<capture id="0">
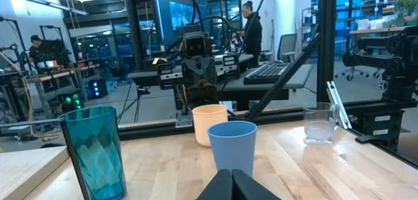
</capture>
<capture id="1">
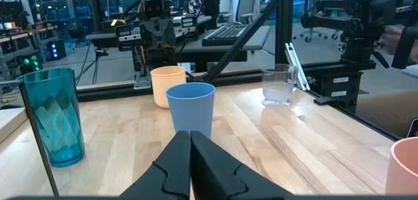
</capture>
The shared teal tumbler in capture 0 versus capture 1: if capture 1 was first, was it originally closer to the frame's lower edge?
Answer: no
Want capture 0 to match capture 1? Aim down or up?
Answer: down
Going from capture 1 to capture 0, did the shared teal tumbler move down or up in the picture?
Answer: down
